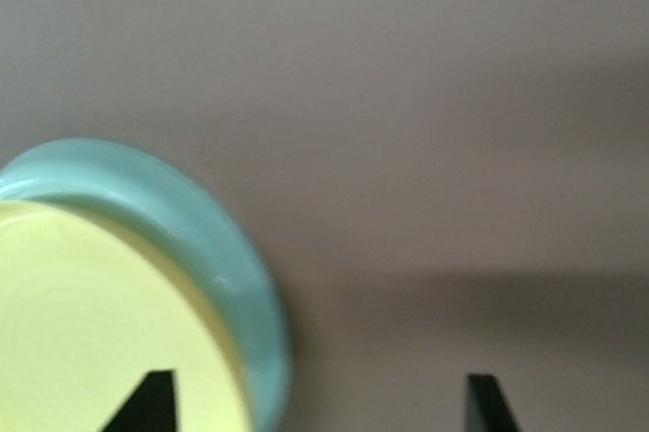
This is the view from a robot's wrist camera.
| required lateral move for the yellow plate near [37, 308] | Left. |
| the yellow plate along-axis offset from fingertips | 124 millimeters. |
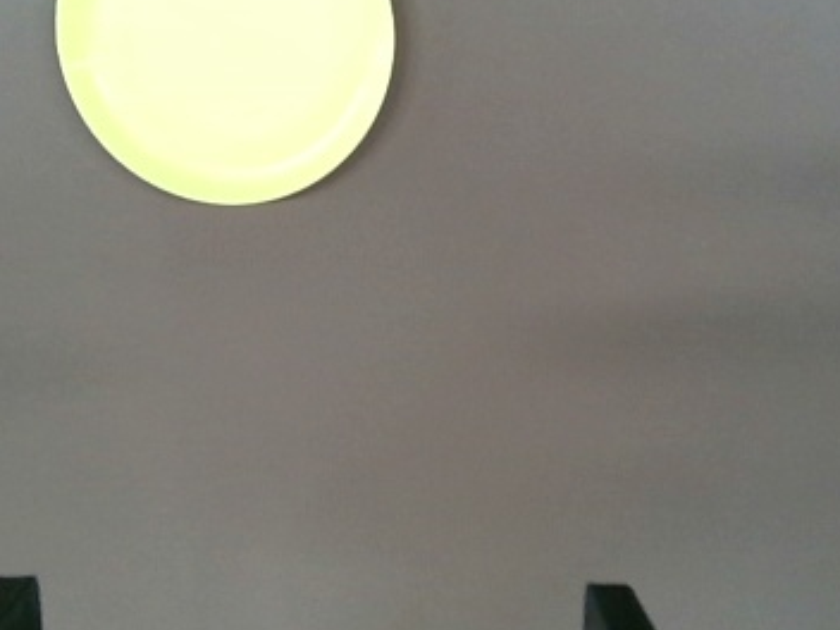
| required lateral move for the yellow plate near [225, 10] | Left. |
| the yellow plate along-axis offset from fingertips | 368 millimeters. |
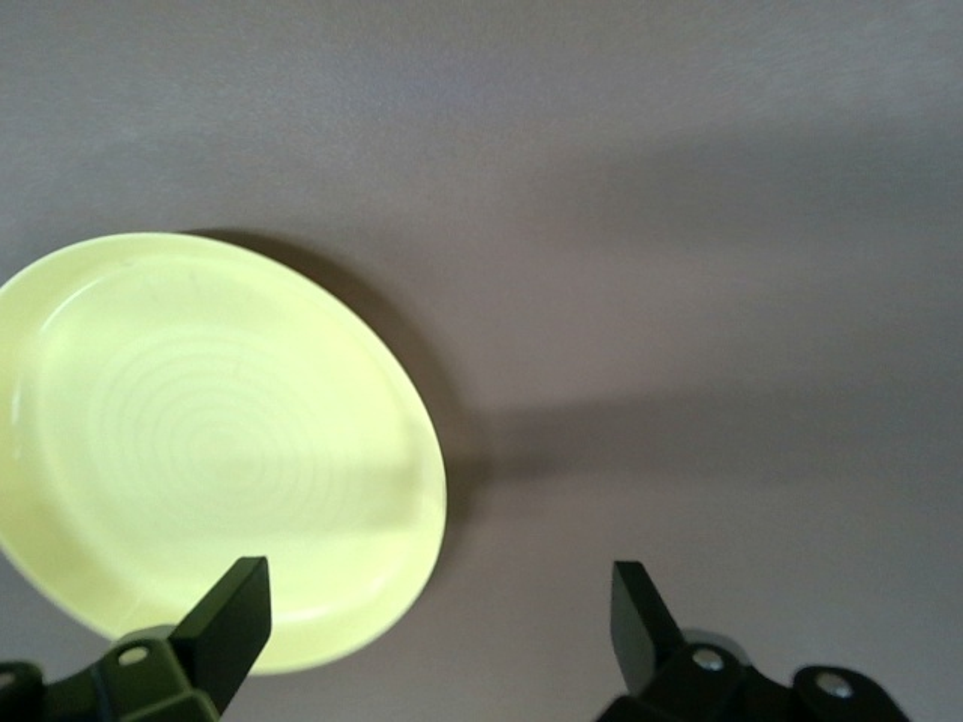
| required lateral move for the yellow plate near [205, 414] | Left. |
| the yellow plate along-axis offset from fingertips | 62 millimeters. |
